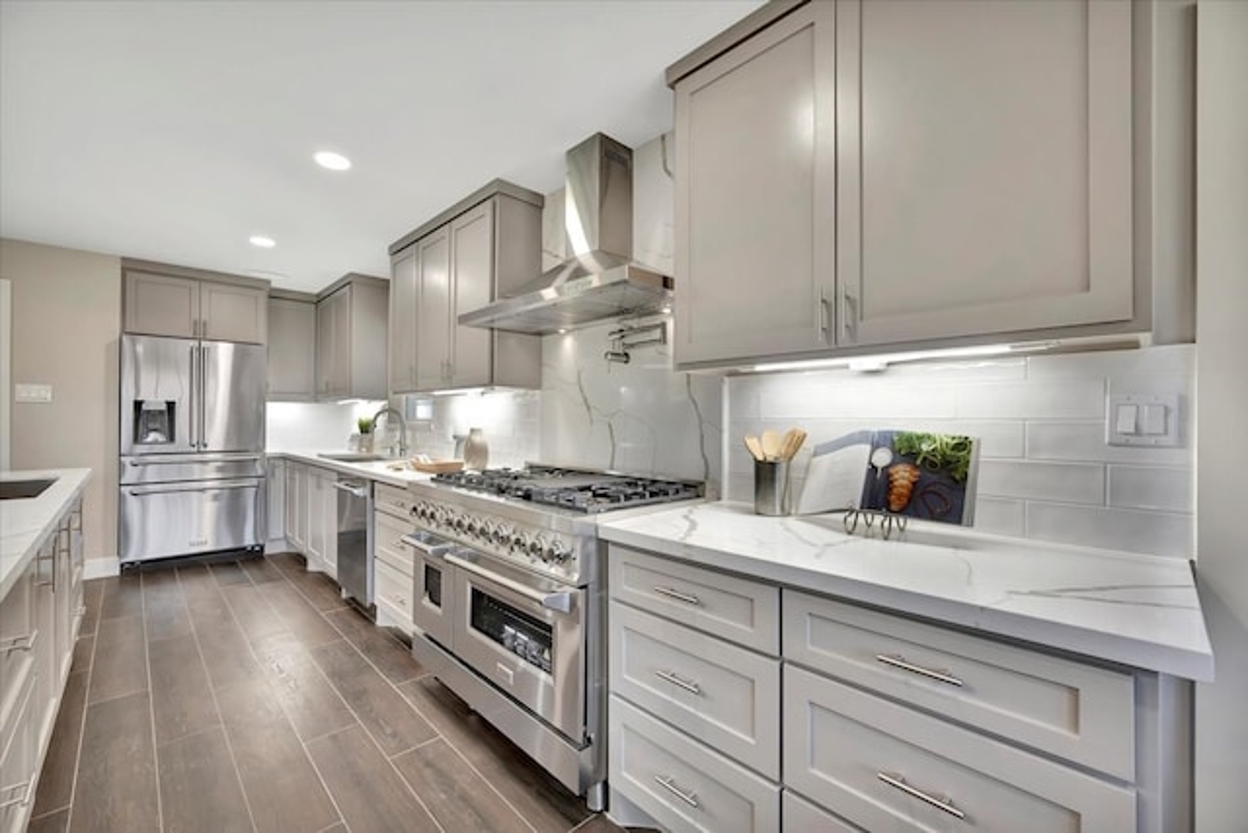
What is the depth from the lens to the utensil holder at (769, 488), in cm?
167.9
